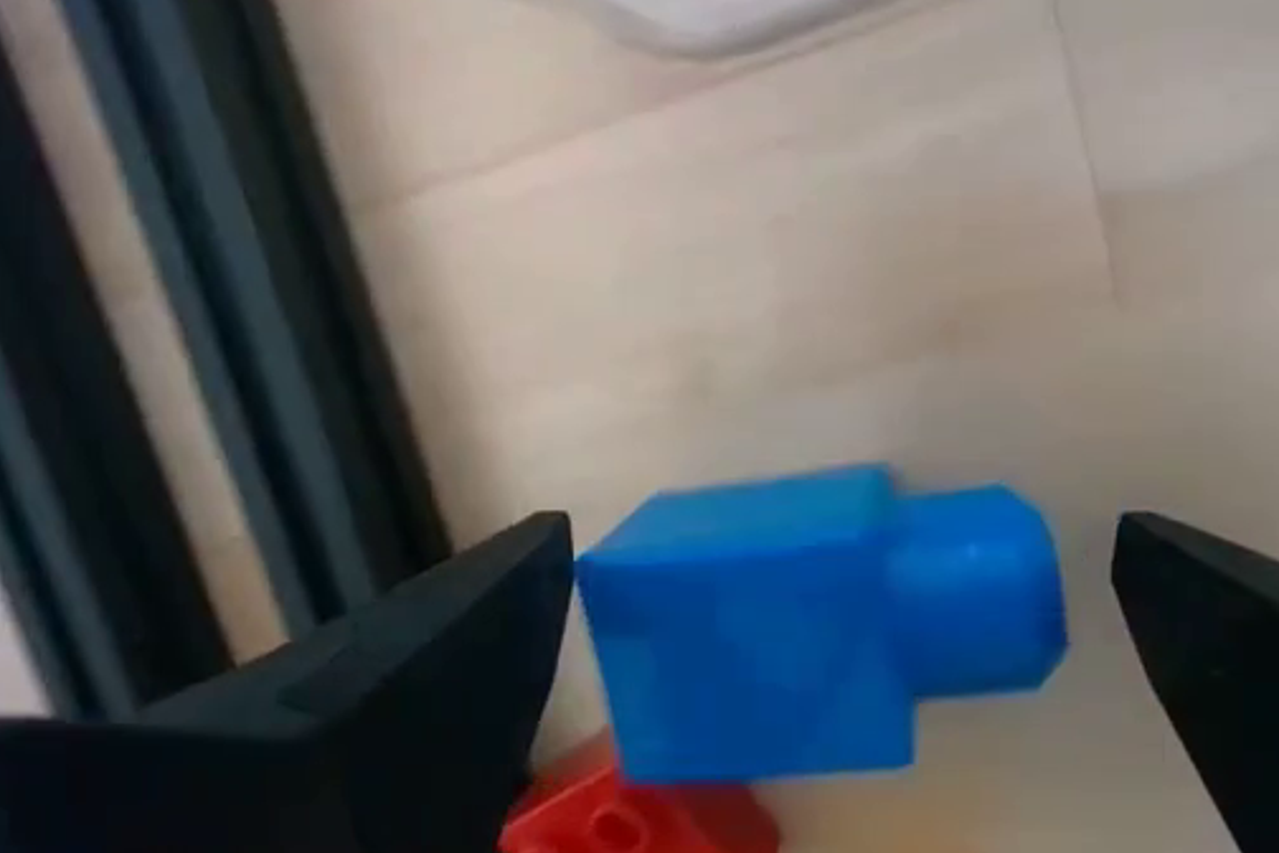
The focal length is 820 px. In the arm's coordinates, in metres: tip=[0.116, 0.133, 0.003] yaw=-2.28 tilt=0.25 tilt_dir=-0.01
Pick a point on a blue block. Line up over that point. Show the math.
Blue block: at (808, 618)
Going straight down, the gripper lands at: (838, 559)
Error right in the picture ≈ -0.002 m
Error up in the picture ≈ -0.002 m
Picture right, in the arm's axes = (cos(yaw), sin(yaw)) = (cos(-2.28), sin(-2.28)) = (-0.651, -0.759)
Picture up, in the arm's axes = (-sin(yaw), cos(yaw)) = (0.759, -0.651)
Move = error right * picture right + error up * picture up = -0.002 * (-0.651, -0.759) + (-0.002) * (0.759, -0.651) = (0.000, 0.003) m
New position = tip + move = (0.116, 0.133) + (0.000, 0.003) = (0.116, 0.136) m
Length of the move = sqrt(0.000^2 + 0.003^2) = 0.003 m
Lined up to begin with (within 0.02 m)? 0.003 < 0.02, so yes
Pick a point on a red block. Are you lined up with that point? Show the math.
Red block: at (635, 823)
Going straight down, the gripper lands at: (838, 559)
Error right in the picture ≈ -0.029 m
Error up in the picture ≈ -0.041 m
Picture right, in the arm's axes = (cos(yaw), sin(yaw)) = (cos(-2.28), sin(-2.28)) = (-0.651, -0.759)
Picture up, in the arm's axes = (-sin(yaw), cos(yaw)) = (0.759, -0.651)
Move = error right * picture right + error up * picture up = -0.029 * (-0.651, -0.759) + (-0.041) * (0.759, -0.651) = (-0.012, 0.049) m
New position = tip + move = (0.116, 0.133) + (-0.012, 0.049) = (0.104, 0.182) m
Length of the move = sqrt((-0.012)^2 + 0.049^2) = 0.050 m
Lined up (within 0.02 m)? 0.050 >= 0.02, so no
